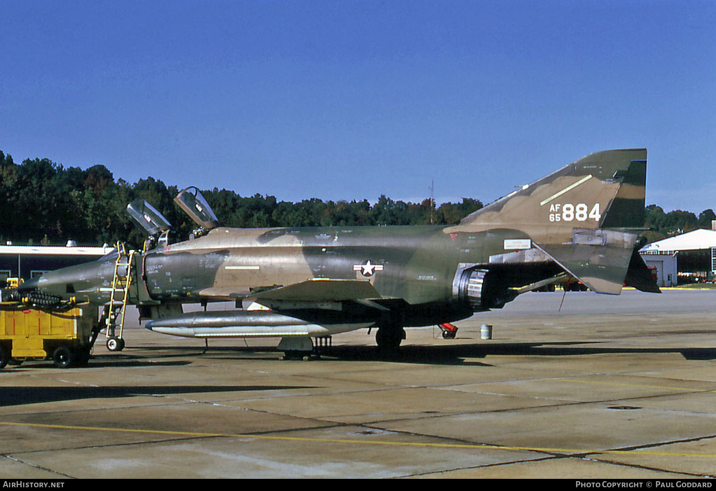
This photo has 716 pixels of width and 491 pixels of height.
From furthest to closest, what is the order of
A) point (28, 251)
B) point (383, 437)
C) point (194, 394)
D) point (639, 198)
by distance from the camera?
point (28, 251) > point (639, 198) > point (194, 394) > point (383, 437)

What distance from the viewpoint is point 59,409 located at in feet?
35.9

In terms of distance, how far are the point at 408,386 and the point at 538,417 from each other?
11.7 ft

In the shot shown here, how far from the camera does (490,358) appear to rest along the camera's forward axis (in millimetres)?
18438

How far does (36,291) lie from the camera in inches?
845

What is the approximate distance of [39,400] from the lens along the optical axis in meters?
11.8

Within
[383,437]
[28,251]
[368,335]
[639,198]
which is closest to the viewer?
[383,437]

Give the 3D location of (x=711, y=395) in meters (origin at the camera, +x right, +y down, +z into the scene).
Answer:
(5.29, 2.25, 11.98)

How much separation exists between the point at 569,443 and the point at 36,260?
50.4m

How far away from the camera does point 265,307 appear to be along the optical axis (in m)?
19.0

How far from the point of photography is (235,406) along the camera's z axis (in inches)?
441

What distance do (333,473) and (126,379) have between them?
338 inches

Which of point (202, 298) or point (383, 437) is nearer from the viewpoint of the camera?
point (383, 437)

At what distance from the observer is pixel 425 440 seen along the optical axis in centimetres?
862

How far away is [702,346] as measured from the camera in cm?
2098

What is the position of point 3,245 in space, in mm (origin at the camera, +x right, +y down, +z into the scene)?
(-27206, -18, 61312)

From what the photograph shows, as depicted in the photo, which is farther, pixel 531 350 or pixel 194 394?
pixel 531 350

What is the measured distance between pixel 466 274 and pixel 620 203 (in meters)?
3.68

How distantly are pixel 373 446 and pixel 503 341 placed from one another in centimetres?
1595

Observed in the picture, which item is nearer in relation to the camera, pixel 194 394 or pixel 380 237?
pixel 194 394

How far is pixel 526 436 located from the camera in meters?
8.75

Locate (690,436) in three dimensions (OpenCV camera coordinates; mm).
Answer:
(3593, 2071, 8656)

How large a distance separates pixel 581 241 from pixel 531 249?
42.9 inches
